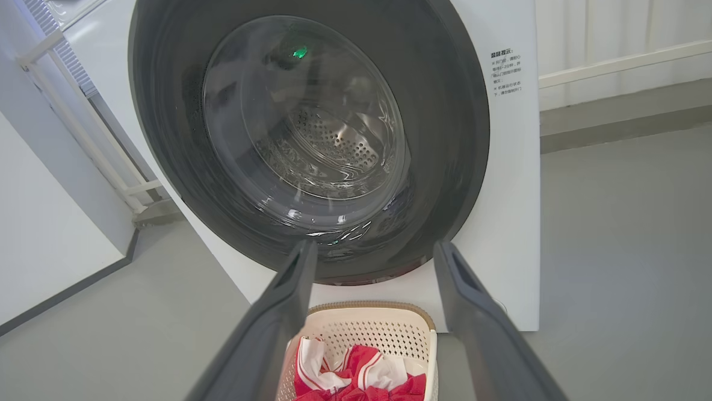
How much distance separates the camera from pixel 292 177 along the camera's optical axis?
488mm

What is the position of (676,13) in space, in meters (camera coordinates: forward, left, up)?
(0.826, -1.002, 0.586)

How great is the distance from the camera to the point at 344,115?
0.413 m

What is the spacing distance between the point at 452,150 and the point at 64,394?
117.0 centimetres

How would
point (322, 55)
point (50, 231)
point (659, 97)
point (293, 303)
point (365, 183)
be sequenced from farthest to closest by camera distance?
point (50, 231), point (659, 97), point (365, 183), point (322, 55), point (293, 303)

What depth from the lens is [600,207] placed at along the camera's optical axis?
28.59 inches

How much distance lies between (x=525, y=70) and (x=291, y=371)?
0.566 meters

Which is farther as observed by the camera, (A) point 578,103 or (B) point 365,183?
(A) point 578,103

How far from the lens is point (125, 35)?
0.377 metres

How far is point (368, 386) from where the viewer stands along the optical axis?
1.556 feet

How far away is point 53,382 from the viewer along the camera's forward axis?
0.829m

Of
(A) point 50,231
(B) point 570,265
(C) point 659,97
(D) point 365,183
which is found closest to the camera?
(D) point 365,183

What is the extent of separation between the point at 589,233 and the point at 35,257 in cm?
199.8

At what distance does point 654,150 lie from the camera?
2.775ft

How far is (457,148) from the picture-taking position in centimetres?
31.7

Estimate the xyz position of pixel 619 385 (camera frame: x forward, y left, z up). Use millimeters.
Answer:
(409, -392, -276)

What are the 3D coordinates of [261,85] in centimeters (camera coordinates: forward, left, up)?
(40.7, 13.0, 15.8)

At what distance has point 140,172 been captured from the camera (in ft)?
5.249

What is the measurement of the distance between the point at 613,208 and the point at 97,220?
193.0cm

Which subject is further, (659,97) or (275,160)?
(659,97)

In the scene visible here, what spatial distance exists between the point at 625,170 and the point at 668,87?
0.535 metres

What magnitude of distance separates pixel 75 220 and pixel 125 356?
0.772 m

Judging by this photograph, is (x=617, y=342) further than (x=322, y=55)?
Yes
